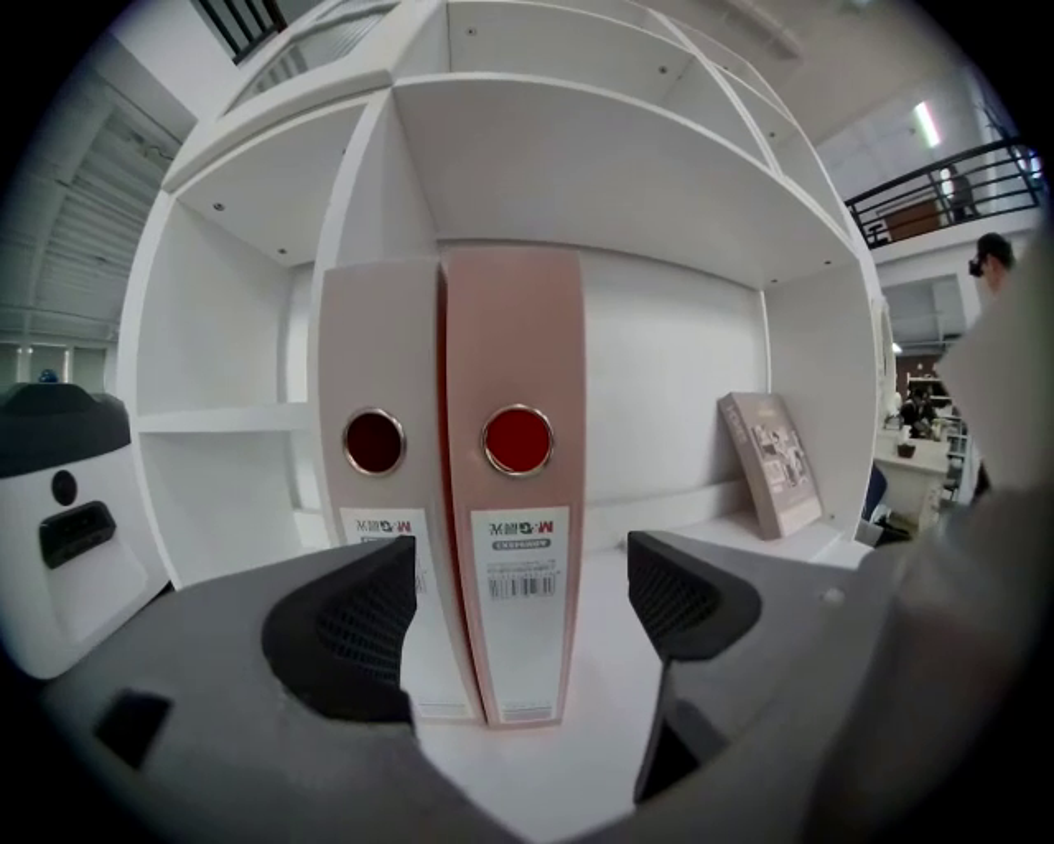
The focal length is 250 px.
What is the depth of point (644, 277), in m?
0.380
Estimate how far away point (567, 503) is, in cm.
10.7
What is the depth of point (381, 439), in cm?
9.8
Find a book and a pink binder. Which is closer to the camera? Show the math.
Book: at (755, 432), depth ≈ 35.2 cm
Pink binder: at (514, 300), depth ≈ 9.9 cm
Depths: 9.9 < 35.2
Closer: pink binder
